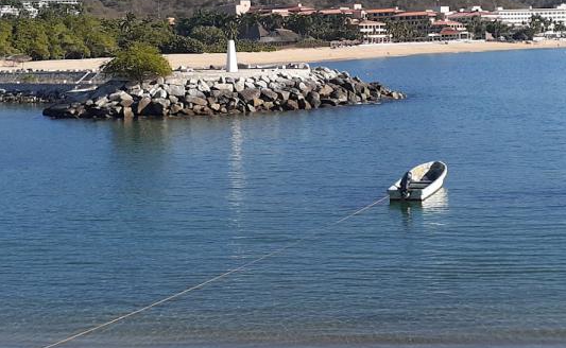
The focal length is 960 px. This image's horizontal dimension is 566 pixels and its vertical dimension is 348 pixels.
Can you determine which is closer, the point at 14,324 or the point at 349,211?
the point at 14,324

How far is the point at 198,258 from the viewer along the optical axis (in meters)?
18.7

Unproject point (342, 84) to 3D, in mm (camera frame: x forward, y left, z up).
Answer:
(57812, -3613, 5442)

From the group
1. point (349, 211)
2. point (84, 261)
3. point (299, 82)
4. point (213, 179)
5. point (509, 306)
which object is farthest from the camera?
point (299, 82)

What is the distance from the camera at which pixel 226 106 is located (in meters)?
50.8

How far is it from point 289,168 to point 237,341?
1747 centimetres

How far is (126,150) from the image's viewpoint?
3720 centimetres

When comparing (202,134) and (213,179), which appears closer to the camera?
(213,179)

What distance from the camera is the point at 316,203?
80.1 ft

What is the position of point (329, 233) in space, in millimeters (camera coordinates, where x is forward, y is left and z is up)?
(20556, -1000, -1260)

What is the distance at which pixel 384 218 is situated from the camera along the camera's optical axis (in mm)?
22260

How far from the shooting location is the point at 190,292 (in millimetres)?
16095

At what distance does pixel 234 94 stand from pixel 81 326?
37744 mm

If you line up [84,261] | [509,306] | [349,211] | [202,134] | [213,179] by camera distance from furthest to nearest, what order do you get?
[202,134] > [213,179] > [349,211] > [84,261] > [509,306]

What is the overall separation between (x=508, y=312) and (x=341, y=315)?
245 centimetres

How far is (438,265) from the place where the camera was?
684 inches

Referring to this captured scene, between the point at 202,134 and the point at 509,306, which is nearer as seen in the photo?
the point at 509,306

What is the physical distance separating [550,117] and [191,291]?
33261mm

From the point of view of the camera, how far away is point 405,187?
23854 millimetres

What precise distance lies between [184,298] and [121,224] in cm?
718

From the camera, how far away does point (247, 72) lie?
182 feet

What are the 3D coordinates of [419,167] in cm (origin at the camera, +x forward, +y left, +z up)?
(2601, -372, 19)

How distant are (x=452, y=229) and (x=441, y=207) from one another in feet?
8.83
